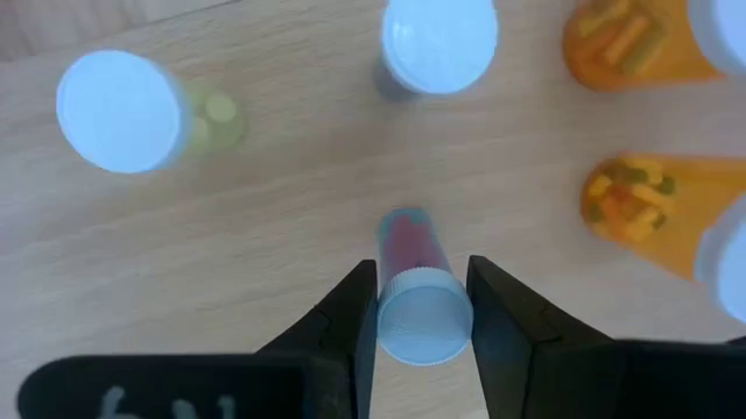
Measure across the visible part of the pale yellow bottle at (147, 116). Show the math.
Real span: about 2.4 cm
Edge pixels: (123, 173), (167, 72)
Apparent span = sqrt((167 - 123)^2 + (173 - 72)^2) = 110 px
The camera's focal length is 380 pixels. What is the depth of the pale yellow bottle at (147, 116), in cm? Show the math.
Distance = focal length * real span / apparent span = 380 * 2.4 / 110 = 8.3 cm
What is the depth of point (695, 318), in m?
0.17
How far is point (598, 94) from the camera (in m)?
0.15
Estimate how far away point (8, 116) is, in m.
0.13
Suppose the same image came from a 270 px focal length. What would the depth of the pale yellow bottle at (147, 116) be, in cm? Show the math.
Distance = focal length * real span / apparent span = 270 * 2.4 / 110 = 5.9 cm
